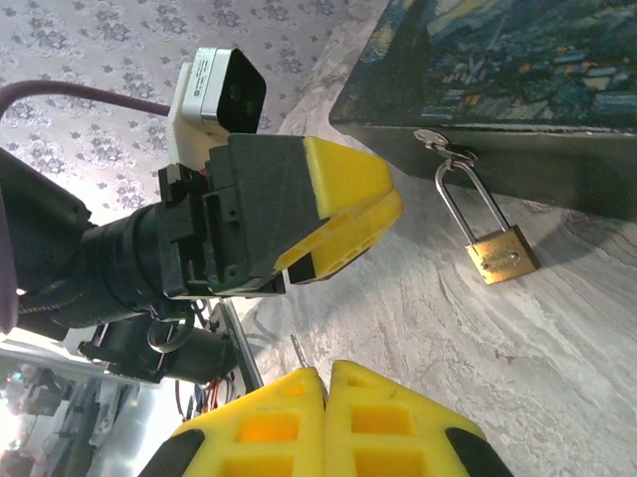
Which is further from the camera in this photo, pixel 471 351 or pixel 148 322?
pixel 148 322

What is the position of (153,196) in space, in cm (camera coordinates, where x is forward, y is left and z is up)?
(67.9, 29.1, 7.5)

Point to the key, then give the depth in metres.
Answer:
[297, 350], 0.355 metres

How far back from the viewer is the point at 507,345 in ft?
0.673

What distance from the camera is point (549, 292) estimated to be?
0.198 m

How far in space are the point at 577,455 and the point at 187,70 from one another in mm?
255

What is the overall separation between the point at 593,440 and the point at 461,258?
0.390 feet

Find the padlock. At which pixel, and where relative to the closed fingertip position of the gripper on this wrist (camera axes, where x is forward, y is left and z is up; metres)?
(503,255), offset (0.114, -0.097, 0.026)

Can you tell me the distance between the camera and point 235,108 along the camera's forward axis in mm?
206

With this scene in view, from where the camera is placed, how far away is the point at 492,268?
21.4cm

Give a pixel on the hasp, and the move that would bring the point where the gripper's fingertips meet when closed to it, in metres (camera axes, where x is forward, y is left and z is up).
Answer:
(438, 144), offset (0.106, -0.060, 0.084)

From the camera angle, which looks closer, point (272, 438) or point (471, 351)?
point (272, 438)

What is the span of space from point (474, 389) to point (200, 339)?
12.62 inches

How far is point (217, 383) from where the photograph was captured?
17.71 inches

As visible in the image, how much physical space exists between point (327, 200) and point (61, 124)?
2.051 ft

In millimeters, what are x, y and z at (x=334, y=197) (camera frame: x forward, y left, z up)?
(150, -6, 16)

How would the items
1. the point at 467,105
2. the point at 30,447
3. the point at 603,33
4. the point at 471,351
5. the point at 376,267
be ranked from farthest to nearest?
the point at 30,447
the point at 376,267
the point at 471,351
the point at 467,105
the point at 603,33

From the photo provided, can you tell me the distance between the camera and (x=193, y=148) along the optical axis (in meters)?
0.200

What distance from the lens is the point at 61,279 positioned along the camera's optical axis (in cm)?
18.9

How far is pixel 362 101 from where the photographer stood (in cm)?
26.4
